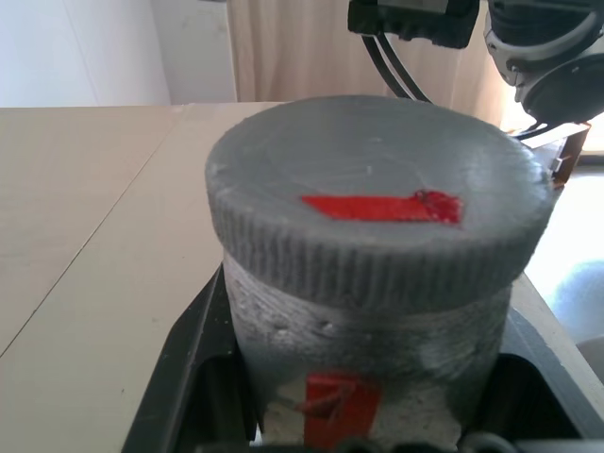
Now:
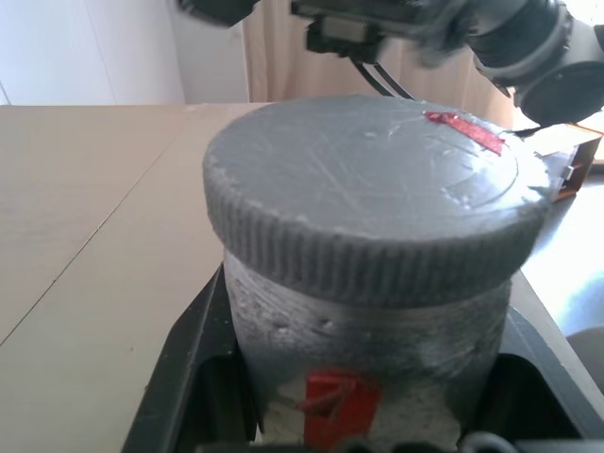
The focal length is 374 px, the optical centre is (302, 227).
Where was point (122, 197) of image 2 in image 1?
[109, 207]
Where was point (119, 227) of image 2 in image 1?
[108, 240]
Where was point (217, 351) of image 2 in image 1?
on the gripper
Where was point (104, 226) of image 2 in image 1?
[92, 239]
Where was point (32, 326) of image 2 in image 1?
[18, 353]
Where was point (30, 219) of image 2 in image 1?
[12, 234]
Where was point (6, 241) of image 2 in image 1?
out of view
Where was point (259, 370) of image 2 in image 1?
on the gripper
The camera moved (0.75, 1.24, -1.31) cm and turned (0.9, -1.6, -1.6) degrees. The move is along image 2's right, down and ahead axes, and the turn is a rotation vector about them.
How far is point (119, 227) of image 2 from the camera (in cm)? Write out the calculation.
In image 1: (108, 240)
Lens distortion: small
With the camera's turn undone = (108, 240) rotated by (-0.9, 1.6, 1.6) degrees = (121, 240)
Shift in y = 240 - 227 = 13 px
Pixels from centre = 240 - 227 = 13 px
Depth = (focal length · move down - pixels from centre · move ahead) / shift = (374 · 1.24 - 13 · (-1.31)) / 13 = (463.76 - (-17.03)) / 13 = 480.79 / 13 = 37.0 cm
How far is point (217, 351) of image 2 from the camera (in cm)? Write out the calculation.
In image 1: it moves with the camera, so can't triangulate
Estimated depth ≈ 6.1 cm
